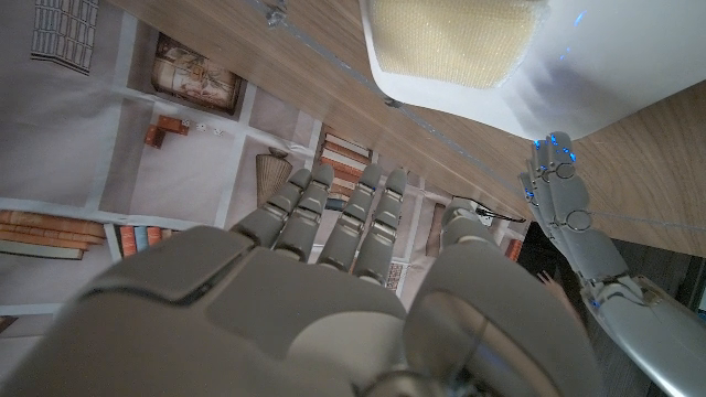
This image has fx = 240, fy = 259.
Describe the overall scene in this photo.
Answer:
A large grey robotic hand fills the foreground, with a second robotic hand visible at the right beside a wood-grain surface. Behind them is a backdrop of pale shelves holding books, a vase and other decorative items. The view is tilted, and a white item with something pale yellow on it rests on the wood-grain surface.
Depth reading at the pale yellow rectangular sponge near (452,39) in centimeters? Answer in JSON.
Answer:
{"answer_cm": 17.0}
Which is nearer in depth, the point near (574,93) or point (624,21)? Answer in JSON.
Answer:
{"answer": "point (624,21)"}
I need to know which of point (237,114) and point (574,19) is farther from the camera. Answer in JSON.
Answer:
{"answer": "point (237,114)"}
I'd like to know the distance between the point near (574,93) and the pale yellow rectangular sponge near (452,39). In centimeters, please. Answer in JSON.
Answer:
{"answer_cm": 9.8}
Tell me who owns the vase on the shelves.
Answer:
I can't tell from the photo who owns the vase.
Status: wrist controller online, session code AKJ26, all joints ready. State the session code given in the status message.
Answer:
The session code is AKJ26.
